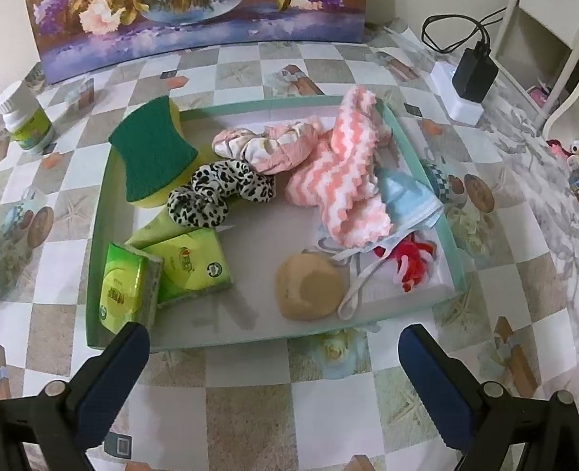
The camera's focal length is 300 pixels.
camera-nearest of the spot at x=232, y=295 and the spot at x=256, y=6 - The spot at x=232, y=295.
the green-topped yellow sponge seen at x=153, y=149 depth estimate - 24.3 cm.
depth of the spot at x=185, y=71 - 37.6 cm.
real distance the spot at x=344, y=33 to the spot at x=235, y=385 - 52.8 cm.
